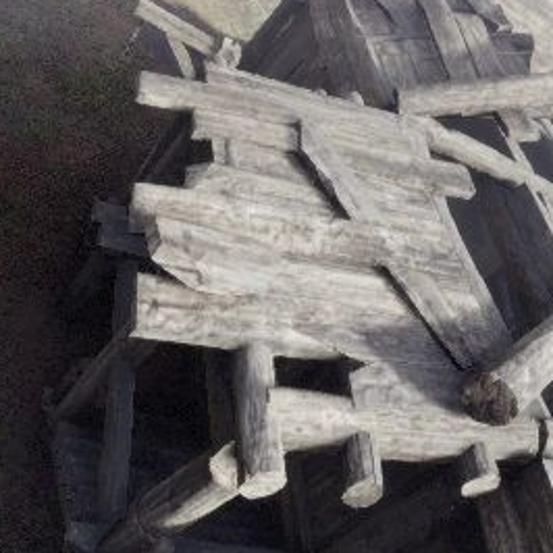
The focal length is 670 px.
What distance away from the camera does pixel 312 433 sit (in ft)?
16.1

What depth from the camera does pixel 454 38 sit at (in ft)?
32.5

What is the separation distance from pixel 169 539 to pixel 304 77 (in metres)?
7.90

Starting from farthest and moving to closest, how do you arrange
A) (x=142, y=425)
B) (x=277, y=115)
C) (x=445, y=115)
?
(x=142, y=425)
(x=445, y=115)
(x=277, y=115)

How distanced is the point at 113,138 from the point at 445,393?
10.8 metres

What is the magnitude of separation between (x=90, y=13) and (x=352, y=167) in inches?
464

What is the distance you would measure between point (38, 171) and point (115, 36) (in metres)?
5.53

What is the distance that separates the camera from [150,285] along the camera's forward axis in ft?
16.5

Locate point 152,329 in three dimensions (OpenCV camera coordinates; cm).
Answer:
(-89, 37, 483)

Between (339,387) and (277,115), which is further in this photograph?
(277,115)

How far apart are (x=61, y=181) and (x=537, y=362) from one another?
9.76m

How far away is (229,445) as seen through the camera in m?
5.17

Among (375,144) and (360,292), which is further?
(375,144)

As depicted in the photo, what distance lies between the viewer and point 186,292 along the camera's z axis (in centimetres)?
513

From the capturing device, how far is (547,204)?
9.54 m

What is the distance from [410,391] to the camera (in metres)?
5.33

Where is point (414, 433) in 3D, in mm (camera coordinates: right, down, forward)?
(1060, 1185, 5189)

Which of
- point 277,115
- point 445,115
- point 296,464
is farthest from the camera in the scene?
point 445,115

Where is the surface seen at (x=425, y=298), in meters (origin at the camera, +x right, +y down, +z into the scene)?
(1.36, 0.18, 6.12)

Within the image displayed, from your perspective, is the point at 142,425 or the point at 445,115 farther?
the point at 142,425

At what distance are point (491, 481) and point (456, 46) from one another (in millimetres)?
6848

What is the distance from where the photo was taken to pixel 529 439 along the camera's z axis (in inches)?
219

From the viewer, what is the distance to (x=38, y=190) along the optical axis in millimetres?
12122
